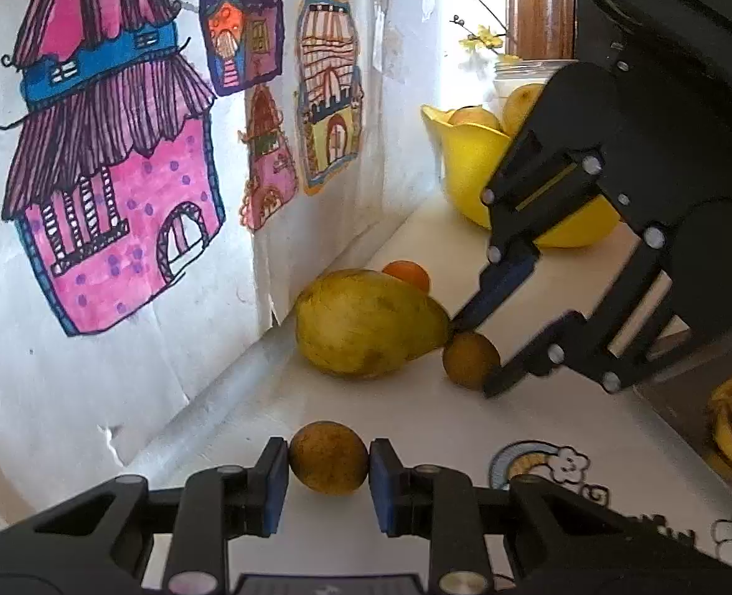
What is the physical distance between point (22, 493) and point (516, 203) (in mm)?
215

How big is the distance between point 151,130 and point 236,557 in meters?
0.142

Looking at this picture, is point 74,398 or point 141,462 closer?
point 74,398

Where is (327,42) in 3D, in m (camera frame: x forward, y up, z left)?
(0.211, 0.131, 0.017)

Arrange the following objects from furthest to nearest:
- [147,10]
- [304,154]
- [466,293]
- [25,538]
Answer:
[466,293], [304,154], [147,10], [25,538]

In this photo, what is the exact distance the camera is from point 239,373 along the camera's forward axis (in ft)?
0.639

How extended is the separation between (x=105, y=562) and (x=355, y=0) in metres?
0.279

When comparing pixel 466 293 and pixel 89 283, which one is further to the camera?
pixel 466 293

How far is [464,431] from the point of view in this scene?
196mm

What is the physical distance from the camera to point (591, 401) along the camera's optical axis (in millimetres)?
216

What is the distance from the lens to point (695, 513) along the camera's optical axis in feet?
0.493

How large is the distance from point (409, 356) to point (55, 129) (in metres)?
0.169

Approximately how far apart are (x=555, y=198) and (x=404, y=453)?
0.123 metres

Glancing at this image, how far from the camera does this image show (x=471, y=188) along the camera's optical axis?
1.225ft

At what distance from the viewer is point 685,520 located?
14.8cm

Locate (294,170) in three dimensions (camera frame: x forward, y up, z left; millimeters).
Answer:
(202, 58, 32)

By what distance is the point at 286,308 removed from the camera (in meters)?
0.210

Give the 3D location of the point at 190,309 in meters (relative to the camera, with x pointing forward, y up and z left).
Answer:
(0.150, -0.003, 0.060)

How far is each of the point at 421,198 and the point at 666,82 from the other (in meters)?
0.316

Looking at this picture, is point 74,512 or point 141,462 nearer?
point 74,512

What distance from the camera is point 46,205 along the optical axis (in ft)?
0.311

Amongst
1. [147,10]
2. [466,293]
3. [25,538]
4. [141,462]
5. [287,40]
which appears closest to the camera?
[25,538]

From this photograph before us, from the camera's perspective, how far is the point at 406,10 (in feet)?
1.067
